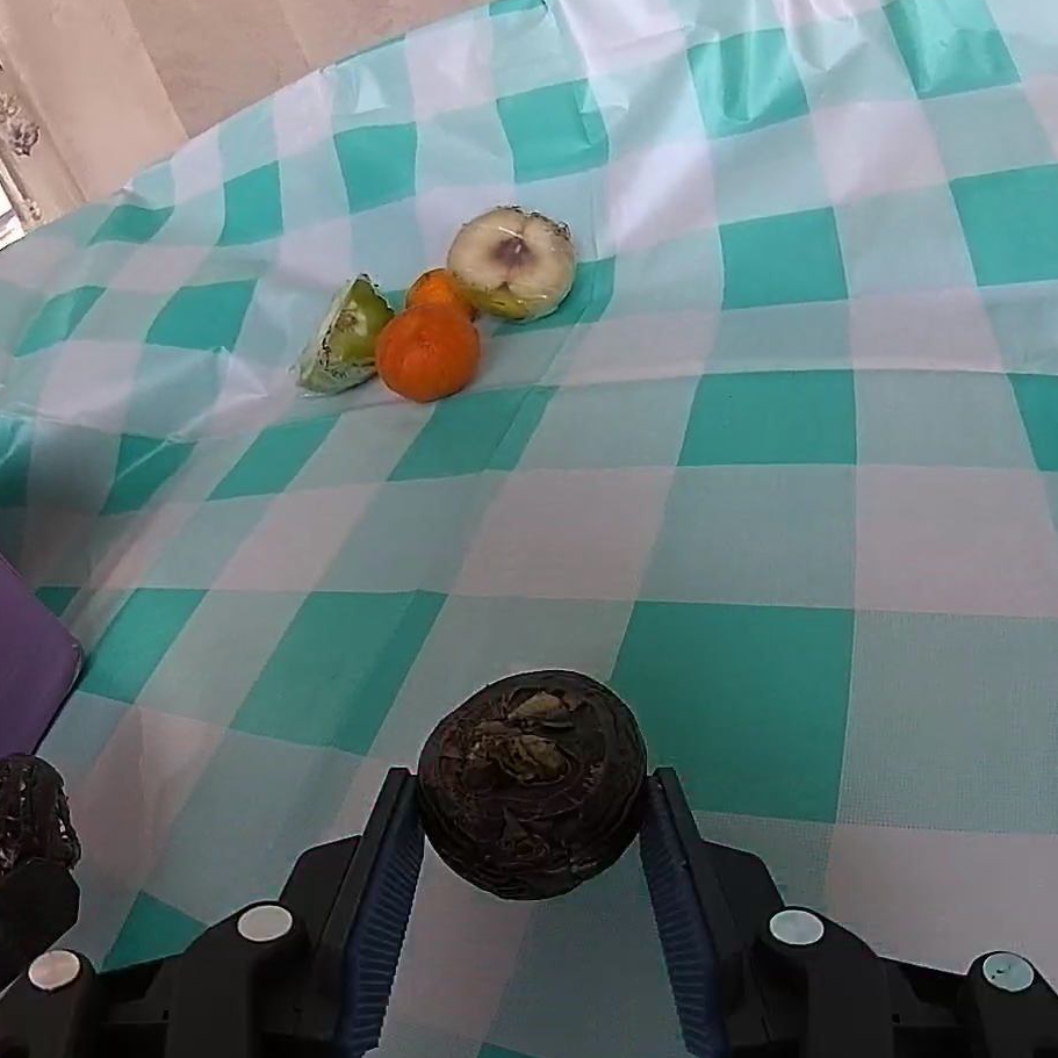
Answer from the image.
To grasp the small dark wrinkled fruit at (530,775), the gripper must open about 3.9 centimetres.
The nearer to the camera, of the small dark wrinkled fruit at (530,775) and the orange at (426,350), is the small dark wrinkled fruit.
